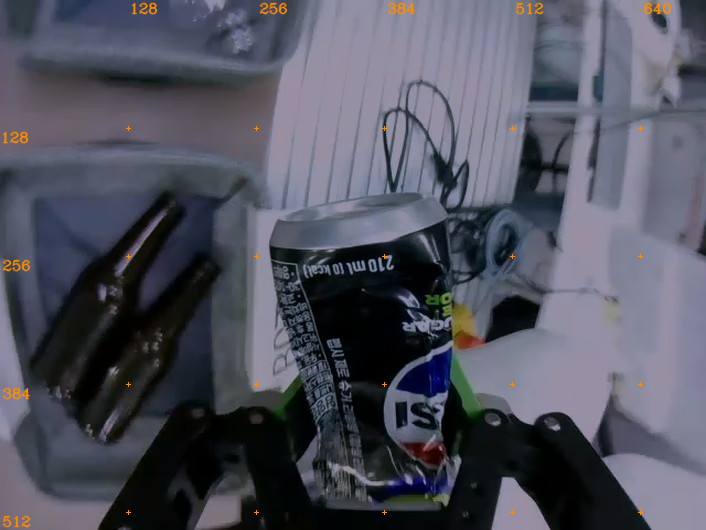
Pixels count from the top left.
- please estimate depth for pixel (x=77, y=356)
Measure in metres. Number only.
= 0.259
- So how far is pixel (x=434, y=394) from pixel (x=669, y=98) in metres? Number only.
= 1.135
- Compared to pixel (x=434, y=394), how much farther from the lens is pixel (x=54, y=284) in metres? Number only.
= 0.171
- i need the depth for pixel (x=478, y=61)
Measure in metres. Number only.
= 0.591
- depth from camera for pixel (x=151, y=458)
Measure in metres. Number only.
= 0.083
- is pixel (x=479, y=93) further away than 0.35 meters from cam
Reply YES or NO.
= YES
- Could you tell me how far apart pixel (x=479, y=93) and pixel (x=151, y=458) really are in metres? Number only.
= 0.682
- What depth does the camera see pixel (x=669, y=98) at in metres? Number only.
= 0.741
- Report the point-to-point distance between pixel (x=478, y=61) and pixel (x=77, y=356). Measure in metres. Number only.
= 0.686
